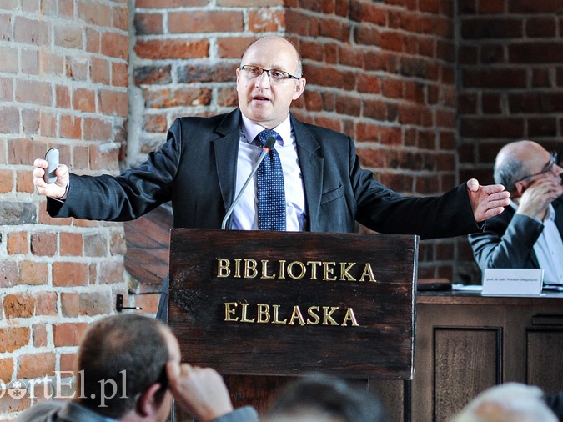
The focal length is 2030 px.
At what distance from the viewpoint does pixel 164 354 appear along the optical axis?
3.07 m

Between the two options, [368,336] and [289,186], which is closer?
[368,336]

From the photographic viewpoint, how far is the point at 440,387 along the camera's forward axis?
6781 millimetres

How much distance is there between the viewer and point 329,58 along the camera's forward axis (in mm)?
8413

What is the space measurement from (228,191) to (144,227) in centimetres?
234

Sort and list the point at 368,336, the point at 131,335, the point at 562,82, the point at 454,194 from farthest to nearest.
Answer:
1. the point at 562,82
2. the point at 454,194
3. the point at 368,336
4. the point at 131,335

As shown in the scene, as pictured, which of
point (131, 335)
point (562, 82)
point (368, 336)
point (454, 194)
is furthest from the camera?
point (562, 82)

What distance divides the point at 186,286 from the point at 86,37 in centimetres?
299

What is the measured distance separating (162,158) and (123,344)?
2.85m

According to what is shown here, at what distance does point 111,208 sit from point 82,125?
6.91 ft

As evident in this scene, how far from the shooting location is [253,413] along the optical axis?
3124mm

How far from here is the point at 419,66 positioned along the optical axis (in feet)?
31.2

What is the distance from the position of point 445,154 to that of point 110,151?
2.68 metres

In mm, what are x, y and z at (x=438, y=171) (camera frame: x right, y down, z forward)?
(767, -194, 9908)

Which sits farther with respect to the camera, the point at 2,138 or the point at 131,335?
the point at 2,138

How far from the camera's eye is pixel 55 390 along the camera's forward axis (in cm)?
743

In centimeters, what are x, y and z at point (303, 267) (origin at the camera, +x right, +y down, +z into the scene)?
(5, 13, 474)

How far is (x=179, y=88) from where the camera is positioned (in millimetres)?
7906

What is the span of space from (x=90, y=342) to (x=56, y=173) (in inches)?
79.4

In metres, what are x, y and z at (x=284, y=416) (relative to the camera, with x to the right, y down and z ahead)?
(0.00, 0.22, 2.20)

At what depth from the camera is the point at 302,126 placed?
6.02m

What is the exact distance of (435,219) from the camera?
5653 mm

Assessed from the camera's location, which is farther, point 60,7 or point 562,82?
point 562,82
